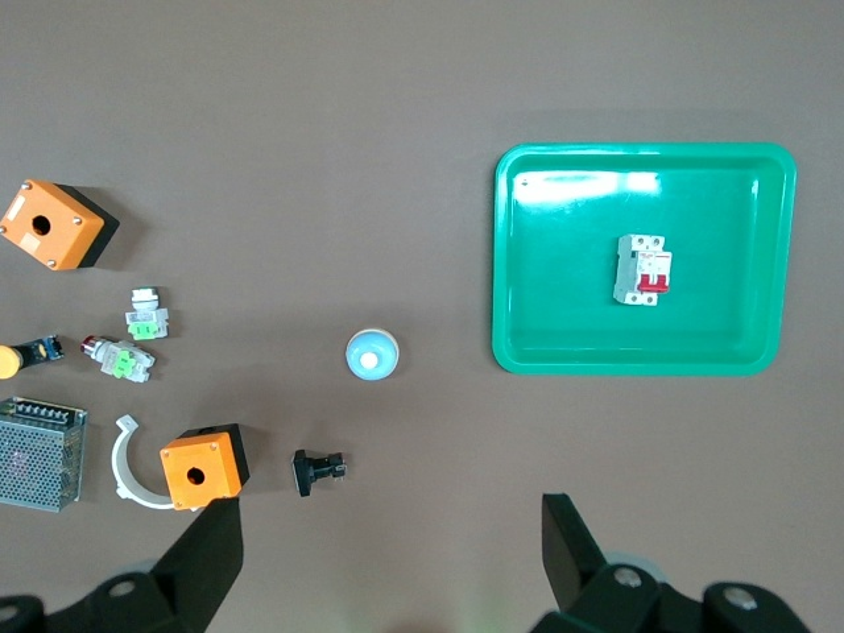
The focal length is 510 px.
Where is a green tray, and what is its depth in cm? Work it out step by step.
Position in the image: (719, 198)
Edges: (495, 258), (787, 260)
Apparent span = sqrt((787 - 495)^2 + (260 - 258)^2) = 292 px
Actual span ≈ 33.0 cm
Distance from the camera = focal length * actual span / apparent span = 510 * 33.0 / 292 = 57.6 cm
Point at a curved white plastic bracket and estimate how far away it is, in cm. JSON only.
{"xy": [129, 488], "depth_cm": 65.5}
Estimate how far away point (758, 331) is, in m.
0.598
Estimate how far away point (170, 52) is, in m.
0.589
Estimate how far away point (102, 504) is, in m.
0.681
